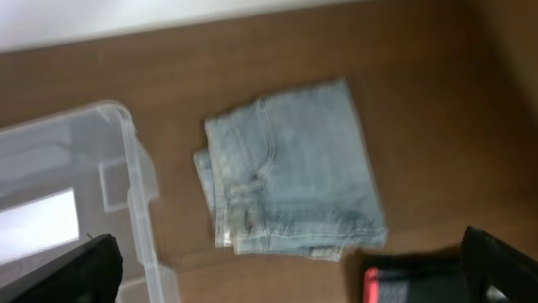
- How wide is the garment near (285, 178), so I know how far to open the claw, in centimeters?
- about 22.9 cm
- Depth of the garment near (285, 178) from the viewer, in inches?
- about 17.7 in
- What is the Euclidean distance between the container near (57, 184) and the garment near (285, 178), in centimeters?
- about 33.1 cm
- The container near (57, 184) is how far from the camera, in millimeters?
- about 474 mm
